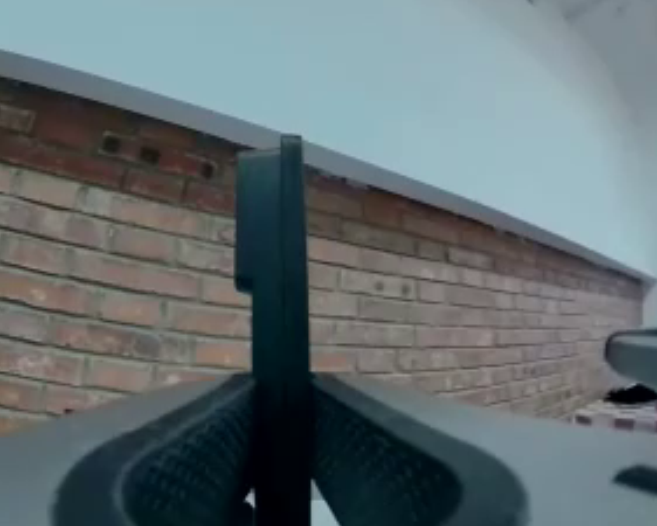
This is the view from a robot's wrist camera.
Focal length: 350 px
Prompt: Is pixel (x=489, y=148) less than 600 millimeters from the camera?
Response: No.

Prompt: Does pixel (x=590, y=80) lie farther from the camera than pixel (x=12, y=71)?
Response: Yes.

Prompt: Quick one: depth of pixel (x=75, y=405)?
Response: Approximately 493 millimeters.

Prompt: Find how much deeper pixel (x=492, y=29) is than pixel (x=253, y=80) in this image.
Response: Approximately 567 millimeters.

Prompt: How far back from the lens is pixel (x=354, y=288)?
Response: Approximately 817 millimeters.

